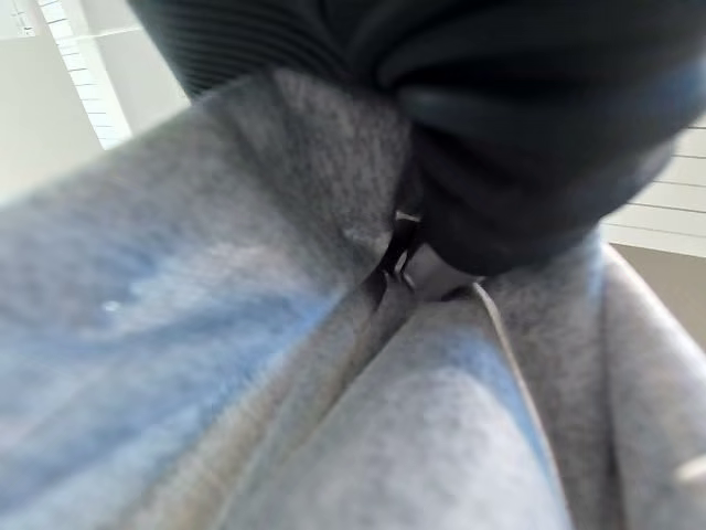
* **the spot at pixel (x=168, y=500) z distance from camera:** 55 millimeters
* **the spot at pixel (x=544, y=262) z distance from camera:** 77 millimeters
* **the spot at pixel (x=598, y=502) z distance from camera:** 63 millimeters
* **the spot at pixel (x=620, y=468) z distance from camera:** 61 millimeters
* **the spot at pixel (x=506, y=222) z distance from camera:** 66 millimeters
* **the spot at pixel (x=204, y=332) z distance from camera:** 65 millimeters
